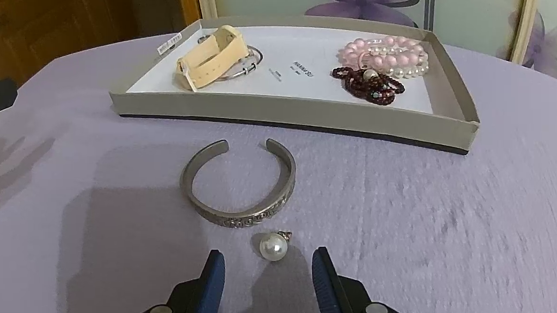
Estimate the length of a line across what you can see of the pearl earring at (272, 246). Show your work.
Physical size ≈ 1.4 cm
Endpoints: (269, 260), (277, 231)
Size in pixels = √((277 - 269)² + (260 - 231)²) = 30 px
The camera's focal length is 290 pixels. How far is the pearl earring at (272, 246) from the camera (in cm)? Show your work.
Depth = focal length × physical size / size in pixels = 290 × 1.4 / 30 = 13.5 cm
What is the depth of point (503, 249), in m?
0.121
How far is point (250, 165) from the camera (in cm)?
18.1
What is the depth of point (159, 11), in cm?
187.6
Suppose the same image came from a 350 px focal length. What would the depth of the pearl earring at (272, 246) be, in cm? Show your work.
Depth = focal length × physical size / size in pixels = 350 × 1.4 / 30 = 16.3 cm
